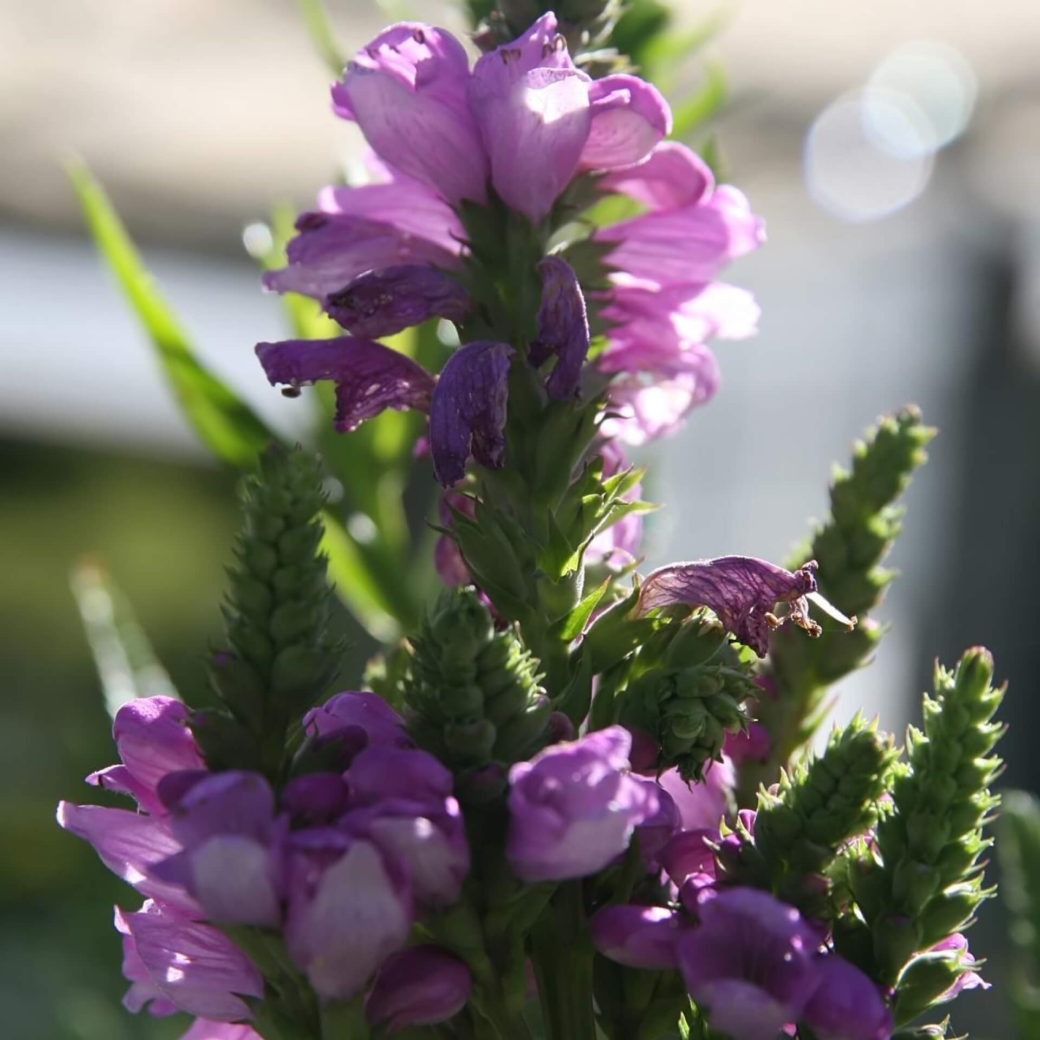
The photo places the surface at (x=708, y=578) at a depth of 21 cm.
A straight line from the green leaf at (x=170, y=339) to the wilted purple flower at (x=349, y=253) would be 9 cm long.
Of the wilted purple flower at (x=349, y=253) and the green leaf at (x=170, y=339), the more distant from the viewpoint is the green leaf.
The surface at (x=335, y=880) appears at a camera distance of 18 cm.
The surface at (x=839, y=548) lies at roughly 23 cm from the camera.
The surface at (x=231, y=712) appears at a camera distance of 19 cm.
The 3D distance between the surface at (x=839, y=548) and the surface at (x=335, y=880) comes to 8 cm.
